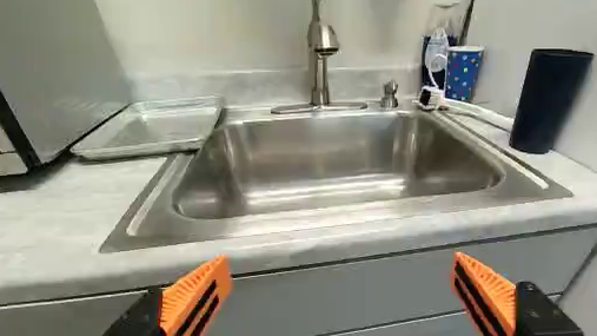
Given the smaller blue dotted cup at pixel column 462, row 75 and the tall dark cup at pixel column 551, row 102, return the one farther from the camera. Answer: The smaller blue dotted cup.
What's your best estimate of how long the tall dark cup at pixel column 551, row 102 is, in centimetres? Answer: 17.3 centimetres.
